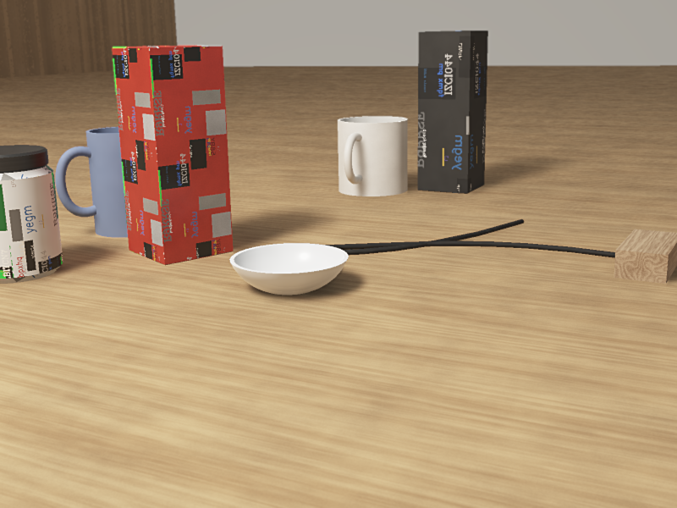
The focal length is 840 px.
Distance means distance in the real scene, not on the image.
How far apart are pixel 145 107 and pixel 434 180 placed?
0.46 metres

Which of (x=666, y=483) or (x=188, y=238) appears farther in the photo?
(x=188, y=238)

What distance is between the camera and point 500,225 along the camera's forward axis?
33.90 inches

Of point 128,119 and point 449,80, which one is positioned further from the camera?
point 449,80

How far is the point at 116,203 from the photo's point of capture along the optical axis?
0.85m

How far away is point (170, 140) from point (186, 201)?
57mm

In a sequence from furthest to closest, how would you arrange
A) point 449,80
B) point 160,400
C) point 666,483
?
point 449,80 → point 160,400 → point 666,483

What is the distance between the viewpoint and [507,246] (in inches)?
31.11

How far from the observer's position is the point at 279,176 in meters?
1.22

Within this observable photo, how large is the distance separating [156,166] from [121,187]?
13.4 centimetres

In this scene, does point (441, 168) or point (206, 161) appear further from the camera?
point (441, 168)

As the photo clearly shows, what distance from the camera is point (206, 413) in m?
0.45

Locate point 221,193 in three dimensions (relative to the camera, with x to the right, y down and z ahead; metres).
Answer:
(-0.108, -0.056, 0.775)

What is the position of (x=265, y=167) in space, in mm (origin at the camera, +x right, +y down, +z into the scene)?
(-114, -135, 1312)

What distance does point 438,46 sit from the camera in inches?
40.69

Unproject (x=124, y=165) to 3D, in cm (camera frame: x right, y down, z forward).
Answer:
(-19.9, -8.2, 78.1)

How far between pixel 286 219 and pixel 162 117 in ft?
0.79

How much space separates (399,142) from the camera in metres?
1.05

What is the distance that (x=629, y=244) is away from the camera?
700mm

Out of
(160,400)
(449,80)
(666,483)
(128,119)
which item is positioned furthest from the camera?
(449,80)

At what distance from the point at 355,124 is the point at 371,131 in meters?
0.02

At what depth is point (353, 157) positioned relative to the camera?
1.05 metres

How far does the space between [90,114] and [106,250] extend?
1.61 metres
